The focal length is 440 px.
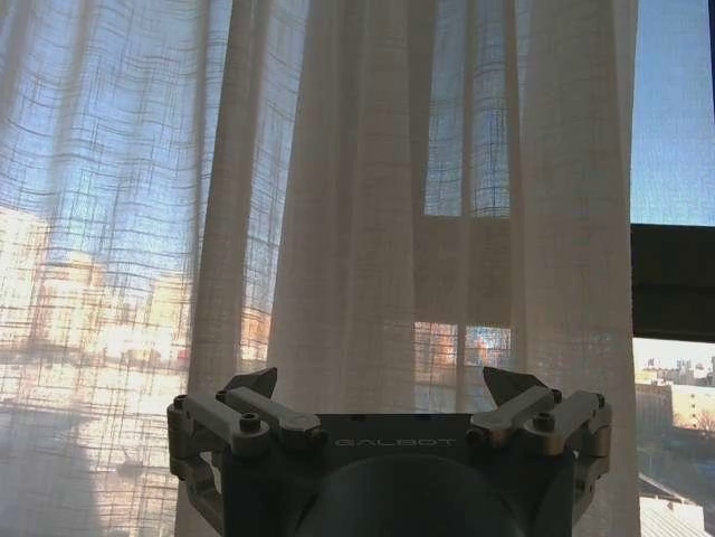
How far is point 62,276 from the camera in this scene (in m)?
0.532

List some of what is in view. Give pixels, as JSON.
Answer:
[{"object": "dark frame bar", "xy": [673, 281]}]
